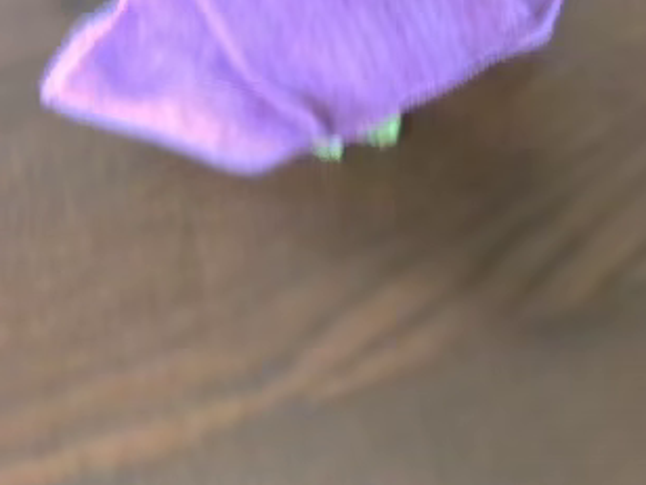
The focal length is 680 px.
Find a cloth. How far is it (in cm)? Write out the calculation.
Pixel: (259, 49)
Edge pixels: (53, 59), (502, 59)
Apparent size = 502 − 53 = 449 px
Actual size ≈ 19.6 cm
Distance = focal length × actual size ÷ apparent size = 680 × 19.6 ÷ 449 = 29.7 cm
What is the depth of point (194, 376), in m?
0.309
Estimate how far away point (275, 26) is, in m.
0.281
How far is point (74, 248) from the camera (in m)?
0.330
